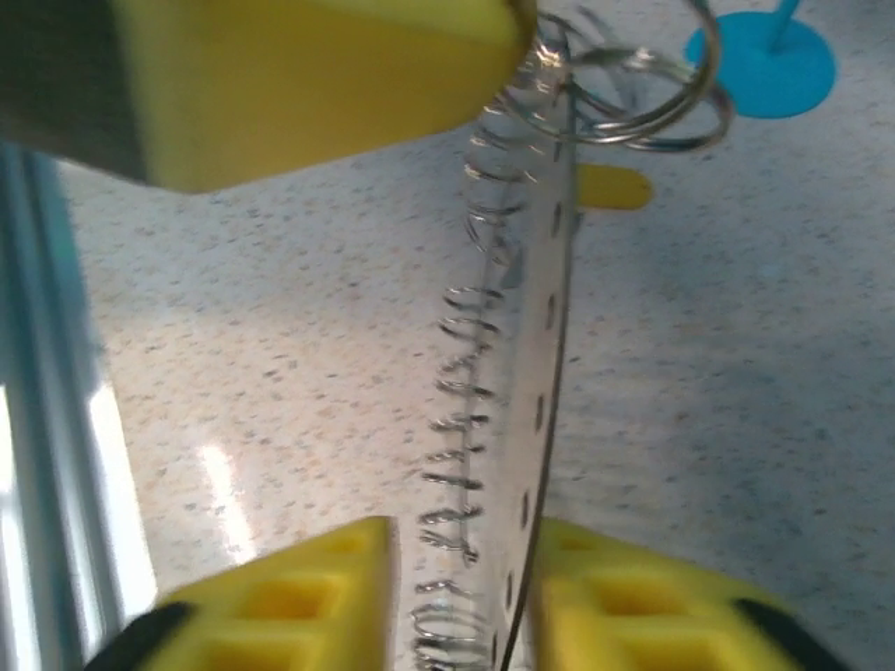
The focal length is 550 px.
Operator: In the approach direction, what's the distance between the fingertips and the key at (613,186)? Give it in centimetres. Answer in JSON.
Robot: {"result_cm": 19.6}
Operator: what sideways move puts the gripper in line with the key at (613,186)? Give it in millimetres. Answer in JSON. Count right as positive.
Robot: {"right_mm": 75}
